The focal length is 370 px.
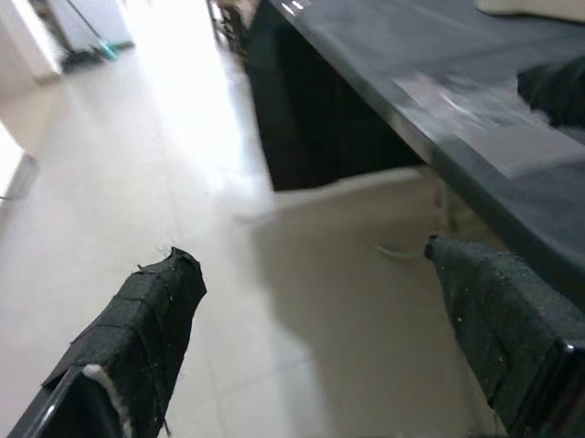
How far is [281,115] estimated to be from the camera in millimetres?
894

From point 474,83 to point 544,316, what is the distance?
0.320 meters

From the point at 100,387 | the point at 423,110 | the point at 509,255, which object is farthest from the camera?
the point at 423,110

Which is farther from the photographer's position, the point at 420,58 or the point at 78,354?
the point at 420,58

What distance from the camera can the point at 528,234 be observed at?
8.06 inches

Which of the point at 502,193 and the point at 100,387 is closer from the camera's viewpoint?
the point at 100,387

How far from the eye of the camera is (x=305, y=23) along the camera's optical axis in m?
0.550

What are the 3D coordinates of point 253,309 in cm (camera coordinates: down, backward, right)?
(23.5, -96.2, -10.7)

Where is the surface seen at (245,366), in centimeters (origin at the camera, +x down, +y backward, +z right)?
(34.1, -85.6, -11.4)

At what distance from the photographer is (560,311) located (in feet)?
0.210

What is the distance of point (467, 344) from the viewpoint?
8.2cm

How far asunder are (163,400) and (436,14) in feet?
1.791

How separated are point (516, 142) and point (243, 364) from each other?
770 mm

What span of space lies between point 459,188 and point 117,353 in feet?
0.818

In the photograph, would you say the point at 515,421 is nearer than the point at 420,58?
Yes

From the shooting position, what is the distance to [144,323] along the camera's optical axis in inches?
2.78

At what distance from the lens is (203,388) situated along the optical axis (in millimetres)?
829

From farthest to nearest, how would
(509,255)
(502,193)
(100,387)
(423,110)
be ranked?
(423,110)
(502,193)
(509,255)
(100,387)

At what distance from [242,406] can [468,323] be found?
82.6 cm

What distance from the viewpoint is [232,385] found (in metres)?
0.829

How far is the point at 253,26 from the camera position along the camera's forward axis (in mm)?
837

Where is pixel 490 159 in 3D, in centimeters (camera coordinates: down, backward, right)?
(-4.0, -24.8, 13.2)

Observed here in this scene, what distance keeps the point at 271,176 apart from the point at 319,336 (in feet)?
1.446
